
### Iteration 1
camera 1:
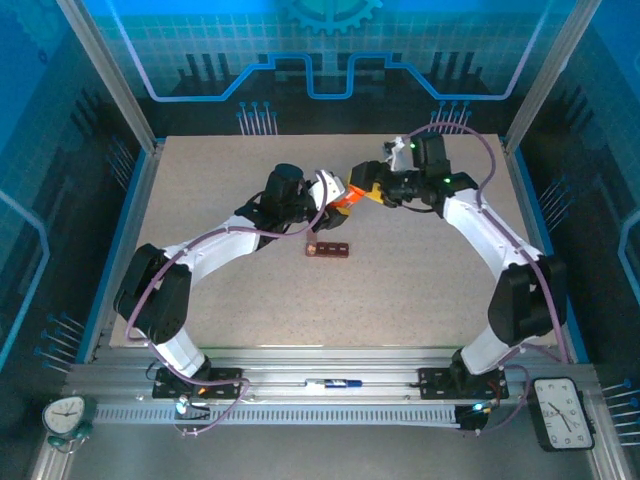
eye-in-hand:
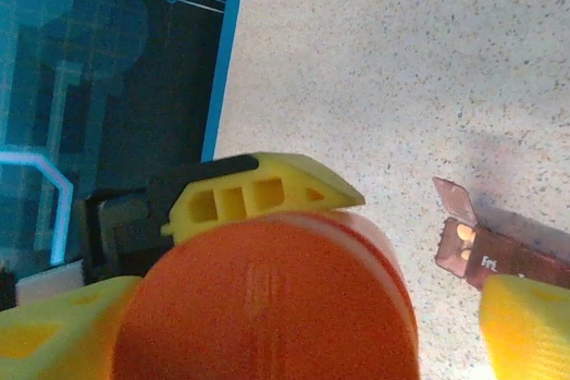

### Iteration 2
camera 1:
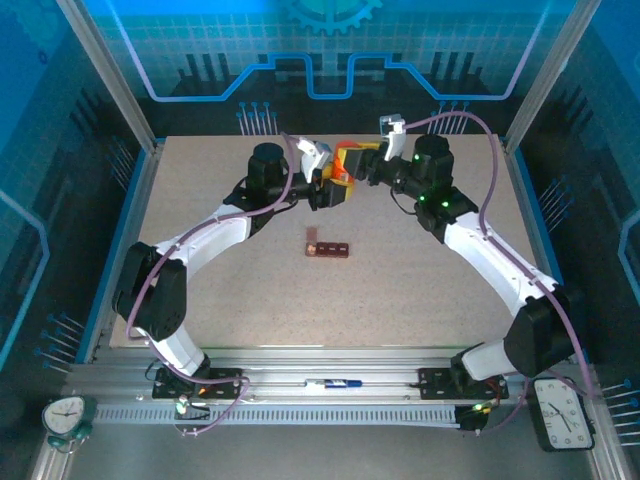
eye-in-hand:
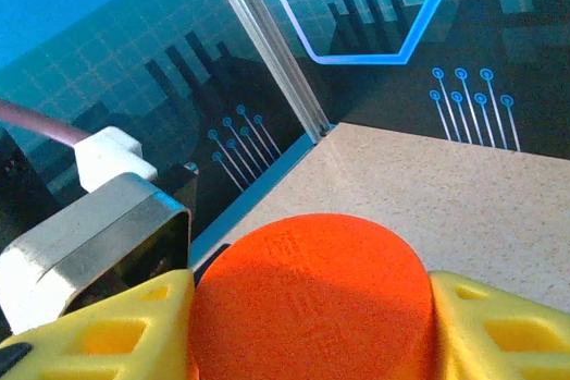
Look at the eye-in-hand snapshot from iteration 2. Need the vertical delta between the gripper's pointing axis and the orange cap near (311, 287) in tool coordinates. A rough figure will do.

1 cm up

